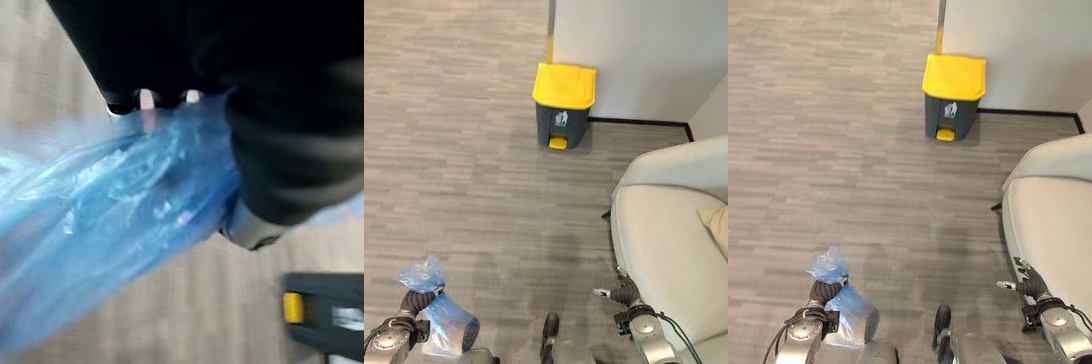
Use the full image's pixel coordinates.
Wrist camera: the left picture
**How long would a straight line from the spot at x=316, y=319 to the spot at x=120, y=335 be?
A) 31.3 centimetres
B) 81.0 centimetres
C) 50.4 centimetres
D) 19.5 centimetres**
B) 81.0 centimetres

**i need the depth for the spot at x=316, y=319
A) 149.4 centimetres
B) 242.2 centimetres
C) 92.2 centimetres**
C) 92.2 centimetres

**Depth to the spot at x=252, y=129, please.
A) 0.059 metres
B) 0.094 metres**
A) 0.059 metres

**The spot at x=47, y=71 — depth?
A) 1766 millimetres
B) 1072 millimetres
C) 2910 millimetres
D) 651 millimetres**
D) 651 millimetres

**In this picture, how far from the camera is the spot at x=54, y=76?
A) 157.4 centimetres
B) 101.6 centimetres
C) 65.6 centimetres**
C) 65.6 centimetres

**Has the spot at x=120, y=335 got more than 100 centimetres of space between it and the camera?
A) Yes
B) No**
B) No

